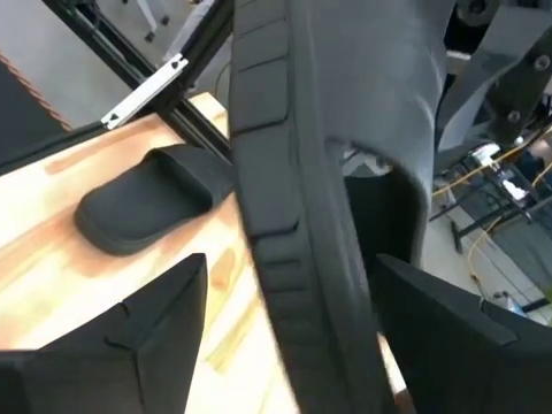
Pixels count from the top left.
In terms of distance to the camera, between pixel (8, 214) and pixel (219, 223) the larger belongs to pixel (219, 223).
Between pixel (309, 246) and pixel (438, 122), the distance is 3.0 in.
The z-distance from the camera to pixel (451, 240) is 173.7 in.
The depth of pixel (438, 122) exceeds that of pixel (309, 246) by 1.9 in.
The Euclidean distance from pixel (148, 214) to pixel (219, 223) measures 5.5 in.
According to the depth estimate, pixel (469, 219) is 181.9 in from the camera.
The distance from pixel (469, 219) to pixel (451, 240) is 17.9 in.
